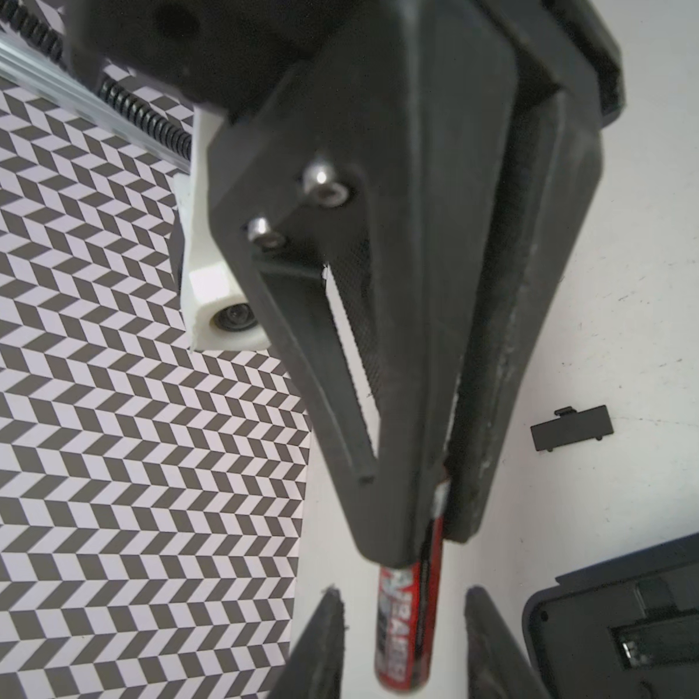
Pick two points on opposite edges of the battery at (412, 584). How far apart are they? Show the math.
Real span ≈ 1.3 cm
Edges: (379, 581), (438, 587)
Apparent span = √((438 − 379)² + (587 − 581)²) = 59 px
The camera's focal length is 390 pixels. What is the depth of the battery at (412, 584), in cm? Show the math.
Distance = focal length × real span ÷ apparent span = 390 × 1.3 ÷ 59 = 8.6 cm
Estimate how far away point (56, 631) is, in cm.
41.5
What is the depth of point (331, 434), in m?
0.076
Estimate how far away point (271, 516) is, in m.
0.571
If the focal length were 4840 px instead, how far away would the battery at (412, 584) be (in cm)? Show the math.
Distance = focal length × real span ÷ apparent span = 4840 × 1.3 ÷ 59 = 106.6 cm
